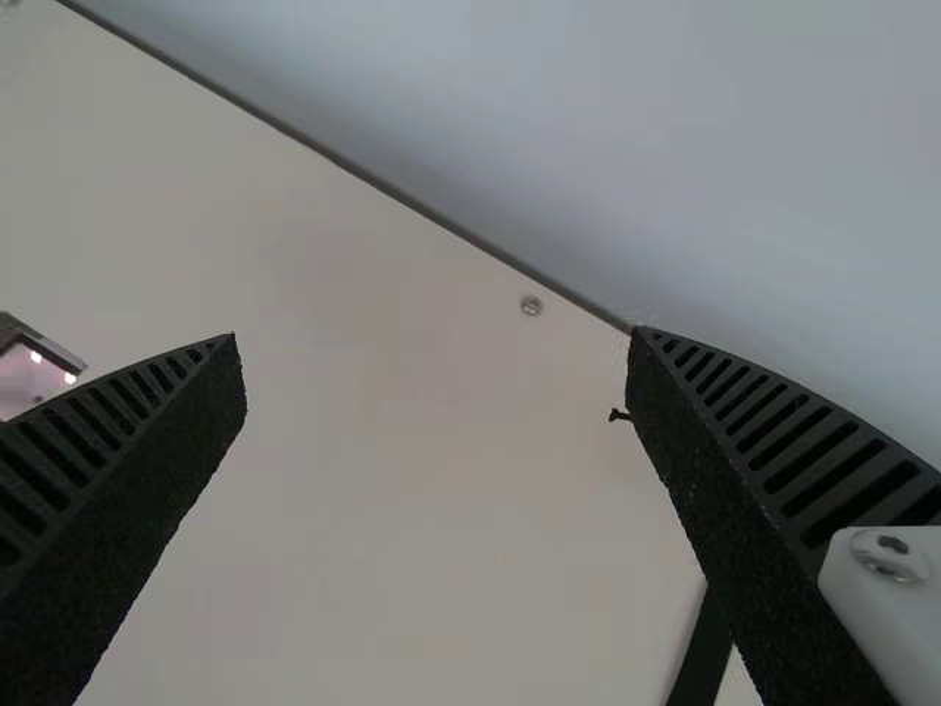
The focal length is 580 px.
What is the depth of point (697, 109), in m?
0.292
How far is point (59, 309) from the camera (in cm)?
33.4
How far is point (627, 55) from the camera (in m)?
0.288
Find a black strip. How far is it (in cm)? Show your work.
Location: (700, 675)
Opposite edges: (689, 647), (726, 660)
Apparent size = √((726 − 689)² + (660 − 647)²) = 39 px
Physical size ≈ 2.1 cm
Distance from the camera = focal length × physical size ÷ apparent size = 580 × 2.1 ÷ 39 = 31.2 cm
